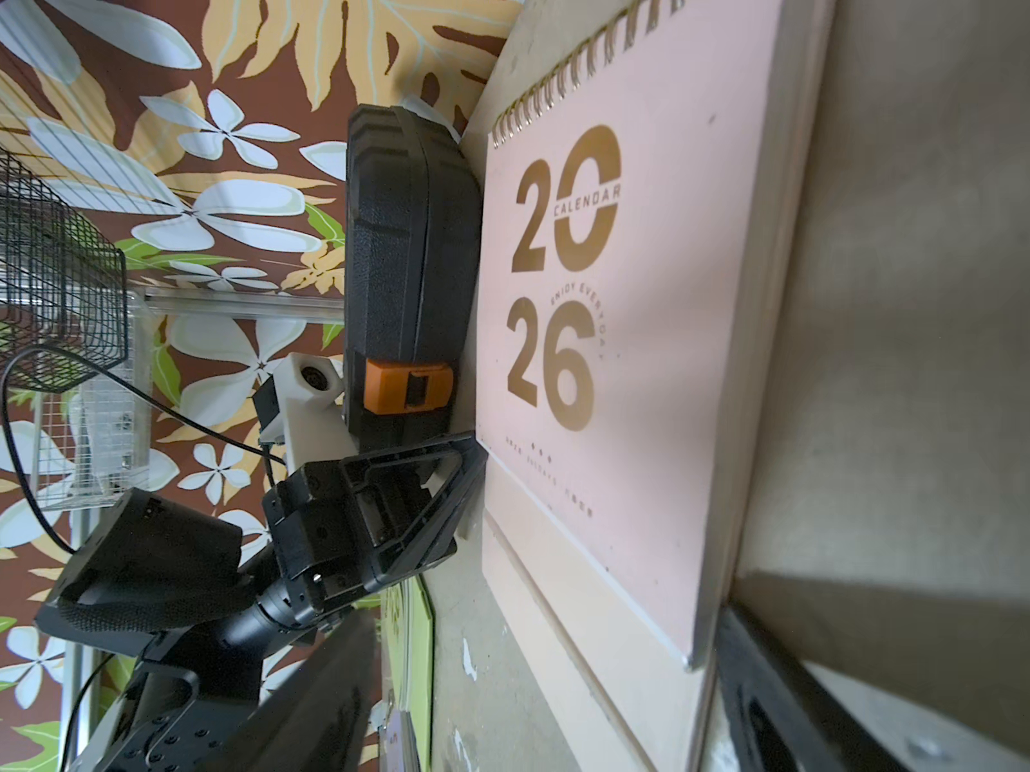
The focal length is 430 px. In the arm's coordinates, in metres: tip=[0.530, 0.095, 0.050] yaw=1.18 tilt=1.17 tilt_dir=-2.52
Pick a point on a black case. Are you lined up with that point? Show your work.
Black case: at (414, 194)
Where the gripper would land if lowered vertically: (655, 605)
Gap right in the picture ≈ -0.136 m
Gap up in the picture ≈ 0.147 m
Picture right, in the arm's axes = (cos(yaw), sin(yaw)) = (cos(1.18), sin(1.18)) = (0.381, 0.925)
Picture up, in the arm's axes = (-sin(yaw), cos(yaw)) = (-0.925, 0.381)
Move = gap right × picture right + gap up × picture up = -0.136 × (0.381, 0.925) + 0.147 × (-0.925, 0.381) = (-0.188, -0.070) m
Target = tip + move = (0.530, 0.095) + (-0.188, -0.070) = (0.342, 0.025) m
Distance to move = √((-0.188)² + (-0.070)²) = 0.201 m
Lined up (within 0.02 m)? 0.201 ≥ 0.02, so no
